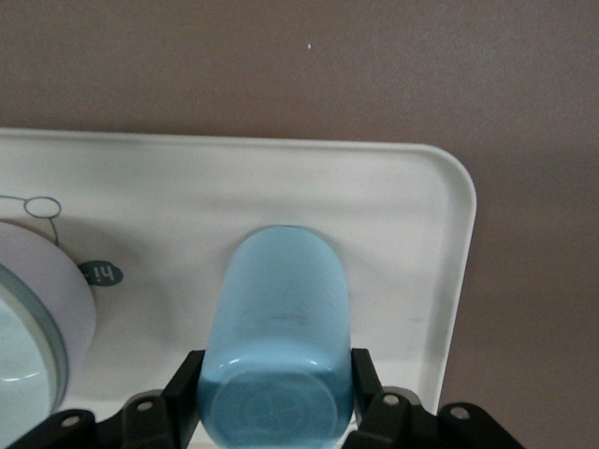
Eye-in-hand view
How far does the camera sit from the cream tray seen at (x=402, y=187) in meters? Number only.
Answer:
0.189
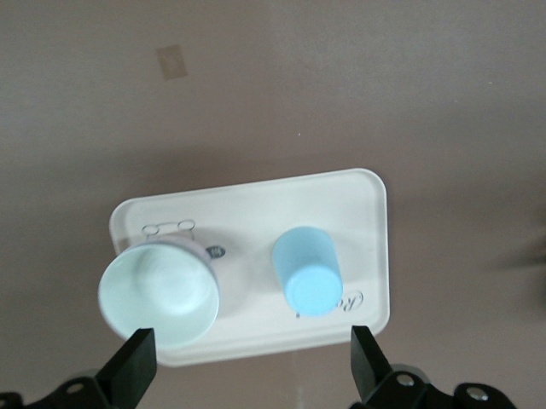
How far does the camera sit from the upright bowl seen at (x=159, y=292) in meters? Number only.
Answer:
0.377
